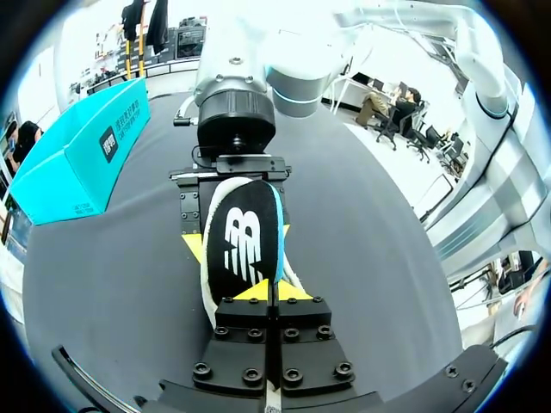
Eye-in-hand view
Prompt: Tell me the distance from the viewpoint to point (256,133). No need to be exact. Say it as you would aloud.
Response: one hundred forty-four millimetres

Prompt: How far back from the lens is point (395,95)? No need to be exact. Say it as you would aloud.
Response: two thousand forty-four millimetres

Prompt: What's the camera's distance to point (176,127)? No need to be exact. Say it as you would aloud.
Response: three hundred seventy-seven millimetres

